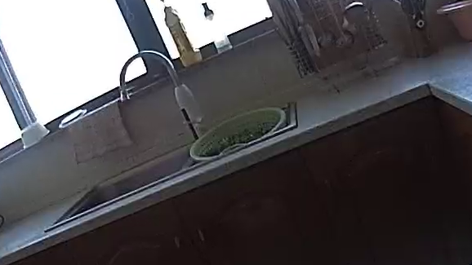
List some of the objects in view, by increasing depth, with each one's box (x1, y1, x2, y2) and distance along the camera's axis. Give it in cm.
1. green plastic basket: [189, 107, 287, 161]; 147.0 cm
2. silver faucet: [118, 50, 203, 139]; 161.1 cm

